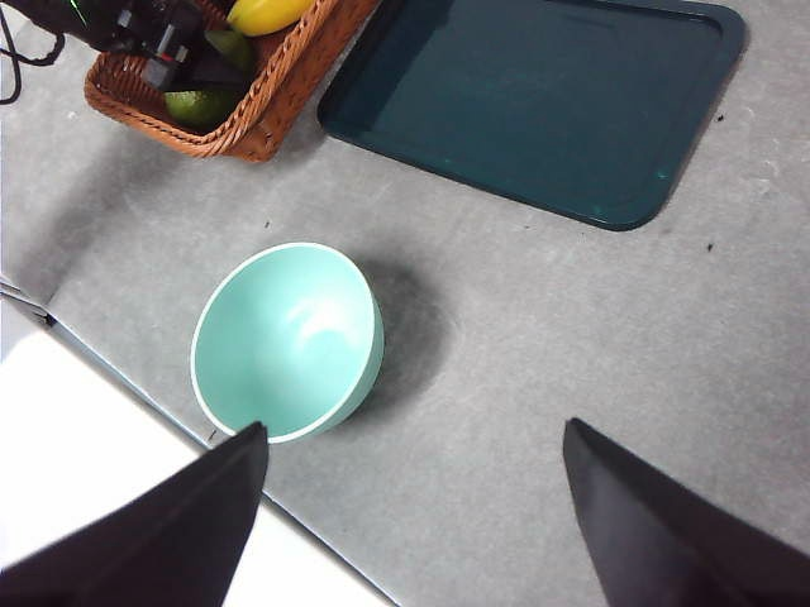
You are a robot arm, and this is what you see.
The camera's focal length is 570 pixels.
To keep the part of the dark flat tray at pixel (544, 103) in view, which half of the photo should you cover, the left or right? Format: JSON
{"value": "left"}
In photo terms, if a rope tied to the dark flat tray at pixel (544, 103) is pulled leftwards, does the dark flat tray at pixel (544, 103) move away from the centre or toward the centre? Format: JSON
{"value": "toward the centre"}
